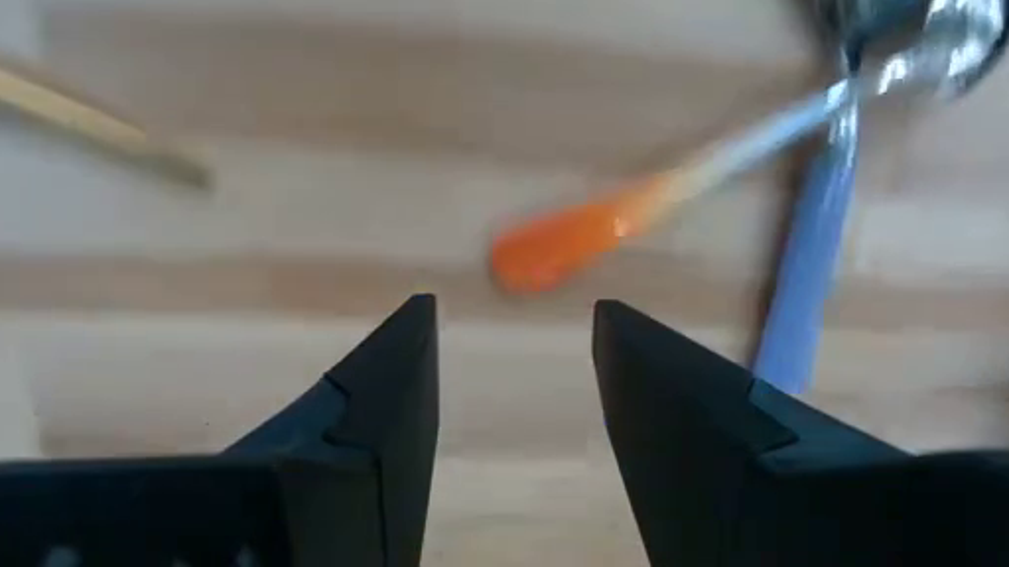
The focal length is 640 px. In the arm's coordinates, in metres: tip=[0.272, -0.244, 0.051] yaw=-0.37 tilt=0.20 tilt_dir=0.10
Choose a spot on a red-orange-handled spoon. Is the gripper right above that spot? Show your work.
Red-orange-handled spoon: at (590, 237)
Going straight down, the gripper lands at: (472, 223)
Error right in the image ≈ 0.032 m
Error up in the image ≈ -0.006 m
Image right, in the arm's axes = (cos(yaw), sin(yaw)) = (cos(-0.37), sin(-0.37)) = (0.932, -0.362)
Image up, in the arm's axes = (-sin(yaw), cos(yaw)) = (0.362, 0.932)
Move = error right * image right + error up * image up = 0.032 * (0.932, -0.362) + (-0.006) * (0.362, 0.932) = (0.028, -0.017) m
New position = tip + move = (0.272, -0.244) + (0.028, -0.017) = (0.300, -0.261) m
Distance to move = sqrt(0.028^2 + (-0.017)^2) = 0.033 m
Lined up (within 0.02 m)? 0.033 >= 0.02, so no
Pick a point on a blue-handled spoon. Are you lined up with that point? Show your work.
Blue-handled spoon: at (810, 272)
Going straight down, the gripper lands at: (472, 223)
Error right in the image ≈ 0.100 m
Error up in the image ≈ -0.020 m
Image right, in the arm's axes = (cos(yaw), sin(yaw)) = (cos(-0.37), sin(-0.37)) = (0.932, -0.362)
Image up, in the arm's axes = (-sin(yaw), cos(yaw)) = (0.362, 0.932)
Move = error right * image right + error up * image up = 0.100 * (0.932, -0.362) + (-0.020) * (0.362, 0.932) = (0.086, -0.055) m
New position = tip + move = (0.272, -0.244) + (0.086, -0.055) = (0.358, -0.299) m
Distance to move = sqrt(0.086^2 + (-0.055)^2) = 0.102 m
Lined up (within 0.02 m)? 0.102 >= 0.02, so no
